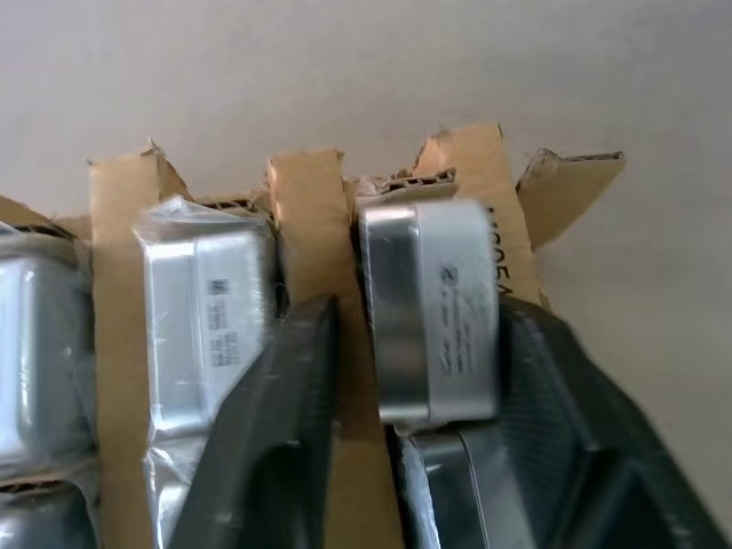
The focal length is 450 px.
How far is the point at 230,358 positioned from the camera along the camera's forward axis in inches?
3.38

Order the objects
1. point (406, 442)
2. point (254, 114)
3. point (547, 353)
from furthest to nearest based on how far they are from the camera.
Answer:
point (254, 114) > point (406, 442) > point (547, 353)

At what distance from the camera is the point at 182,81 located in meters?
0.158

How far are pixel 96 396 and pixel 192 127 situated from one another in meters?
0.096

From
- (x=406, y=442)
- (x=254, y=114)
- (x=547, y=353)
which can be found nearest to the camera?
(x=547, y=353)

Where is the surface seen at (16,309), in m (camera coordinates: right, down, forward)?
(-0.070, 0.007, 0.088)

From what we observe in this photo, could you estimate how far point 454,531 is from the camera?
8.3 cm

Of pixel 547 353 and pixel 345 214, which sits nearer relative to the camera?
pixel 547 353

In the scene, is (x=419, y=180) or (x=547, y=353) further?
(x=419, y=180)

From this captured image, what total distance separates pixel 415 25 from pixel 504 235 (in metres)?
0.113

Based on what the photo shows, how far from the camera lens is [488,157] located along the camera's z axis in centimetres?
11.2

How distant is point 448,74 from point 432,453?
0.136 meters

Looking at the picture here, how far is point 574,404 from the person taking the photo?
6.4 centimetres

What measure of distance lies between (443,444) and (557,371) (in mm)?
31

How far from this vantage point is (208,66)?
161 millimetres

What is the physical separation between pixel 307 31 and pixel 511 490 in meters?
0.164

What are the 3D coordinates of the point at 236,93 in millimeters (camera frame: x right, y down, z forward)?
(-48, -64, 159)

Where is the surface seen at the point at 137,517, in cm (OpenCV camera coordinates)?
(-4.8, 5.0, 9.1)

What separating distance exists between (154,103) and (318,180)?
0.083 m

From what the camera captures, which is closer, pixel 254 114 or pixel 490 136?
pixel 490 136

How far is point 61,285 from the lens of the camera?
9.6 cm

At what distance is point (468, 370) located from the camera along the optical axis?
0.085m

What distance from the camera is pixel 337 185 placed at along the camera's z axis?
0.366 feet
